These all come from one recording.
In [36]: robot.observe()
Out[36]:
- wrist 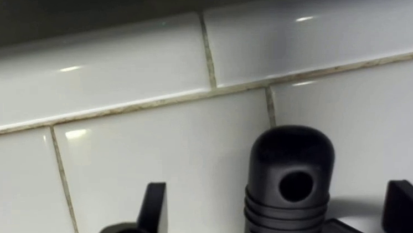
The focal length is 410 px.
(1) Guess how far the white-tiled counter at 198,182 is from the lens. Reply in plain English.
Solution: Seen from the camera, the white-tiled counter at 198,182 lies at a depth of 21.4 centimeters.
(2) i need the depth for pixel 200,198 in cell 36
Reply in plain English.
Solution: By my estimate, pixel 200,198 in cell 36 is 21.5 centimeters from the camera.
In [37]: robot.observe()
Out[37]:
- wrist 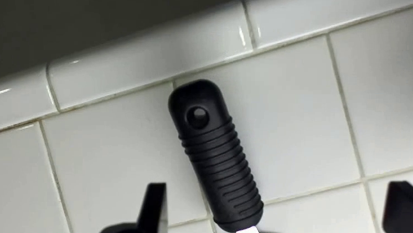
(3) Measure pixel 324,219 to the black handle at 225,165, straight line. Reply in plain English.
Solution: The distance from pixel 324,219 to the black handle at 225,165 is 8.9 centimeters.
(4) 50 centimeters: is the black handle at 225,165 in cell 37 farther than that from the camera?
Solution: no
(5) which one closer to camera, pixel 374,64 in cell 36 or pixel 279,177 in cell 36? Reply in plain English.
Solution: Comparing pixel 374,64 in cell 36 with pixel 279,177 in cell 36, the nearer to the camera is pixel 279,177 in cell 36.
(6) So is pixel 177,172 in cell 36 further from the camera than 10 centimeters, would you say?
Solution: yes
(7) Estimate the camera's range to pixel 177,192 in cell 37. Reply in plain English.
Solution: Pixel 177,192 in cell 37 sits 29.9 centimeters from the camera.
